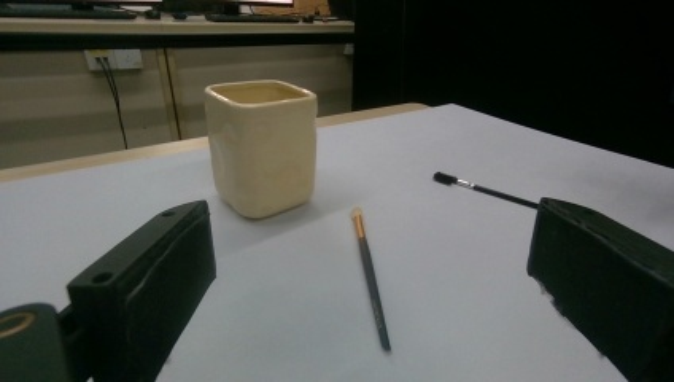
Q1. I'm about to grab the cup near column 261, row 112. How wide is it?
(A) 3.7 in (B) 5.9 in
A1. A

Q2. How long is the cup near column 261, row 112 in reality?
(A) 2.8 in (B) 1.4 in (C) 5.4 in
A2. C

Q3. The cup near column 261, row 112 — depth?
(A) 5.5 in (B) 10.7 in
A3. B

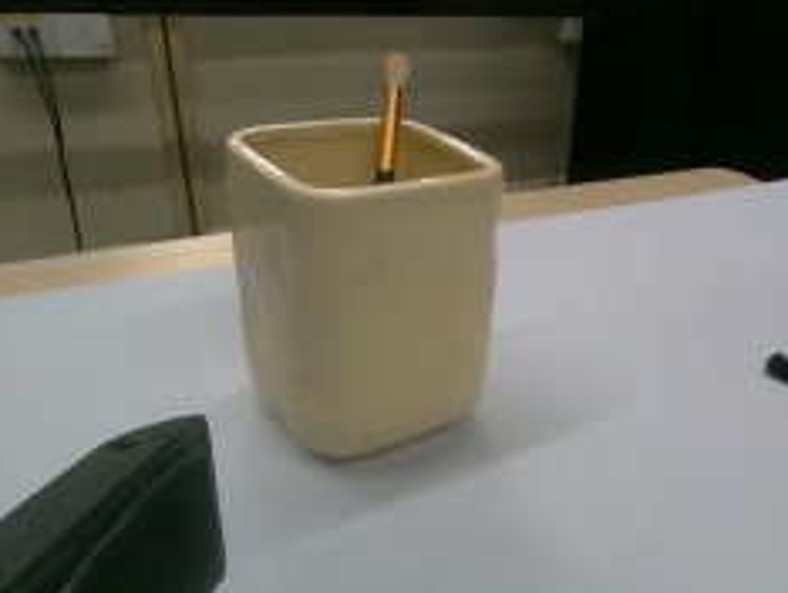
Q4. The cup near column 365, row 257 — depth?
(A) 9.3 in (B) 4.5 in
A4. A

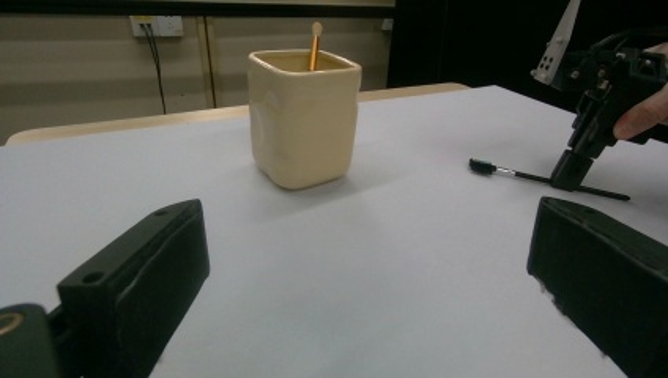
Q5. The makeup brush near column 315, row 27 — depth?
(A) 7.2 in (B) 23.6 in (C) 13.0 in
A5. C

